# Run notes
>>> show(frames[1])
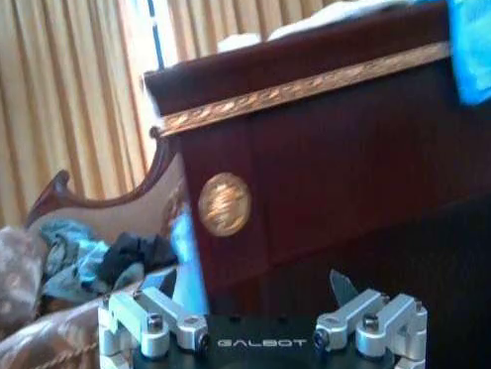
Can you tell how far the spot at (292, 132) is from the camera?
I'd estimate 0.31 m.

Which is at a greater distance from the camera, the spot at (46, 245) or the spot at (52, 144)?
The spot at (52, 144) sits farther back.

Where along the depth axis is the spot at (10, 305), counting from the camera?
It's about 1.13 m away.

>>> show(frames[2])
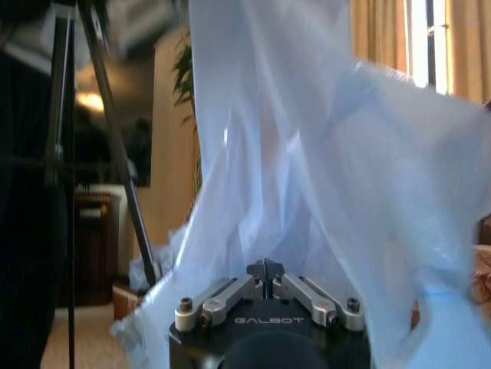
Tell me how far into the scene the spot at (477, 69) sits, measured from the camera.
I'd estimate 1.84 m.

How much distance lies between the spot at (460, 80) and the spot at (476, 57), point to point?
roughly 0.15 m

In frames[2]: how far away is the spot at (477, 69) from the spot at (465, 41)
Around 0.19 m.

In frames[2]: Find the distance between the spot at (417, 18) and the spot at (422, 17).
I'd say 0.04 m.

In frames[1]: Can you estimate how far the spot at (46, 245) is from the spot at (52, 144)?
They're about 1.04 m apart.

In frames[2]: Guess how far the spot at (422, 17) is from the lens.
Close to 2.03 m.

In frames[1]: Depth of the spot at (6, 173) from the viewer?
Roughly 2.33 m from the viewpoint.

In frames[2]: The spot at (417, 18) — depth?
That's 2.05 m.

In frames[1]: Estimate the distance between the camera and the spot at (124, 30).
Somewhere near 2.41 m.

